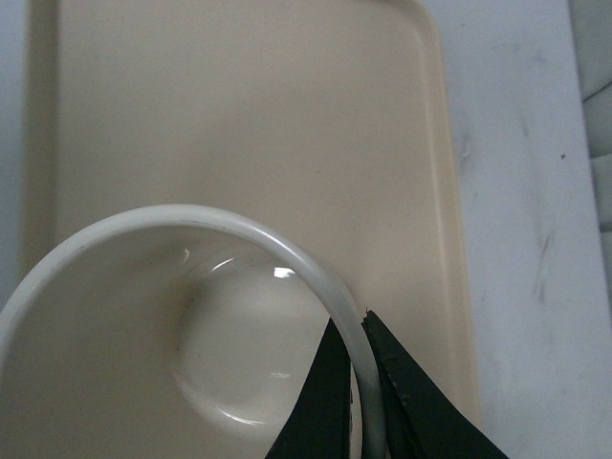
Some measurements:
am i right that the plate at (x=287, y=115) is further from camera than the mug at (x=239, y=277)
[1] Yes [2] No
[1]
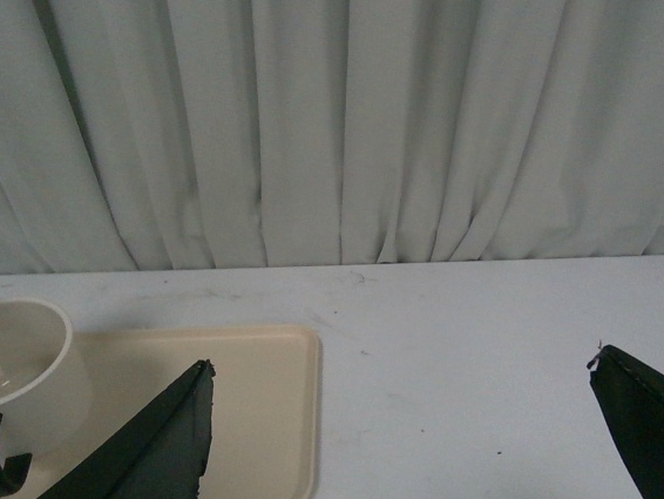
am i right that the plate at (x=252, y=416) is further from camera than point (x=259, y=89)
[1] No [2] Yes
[1]
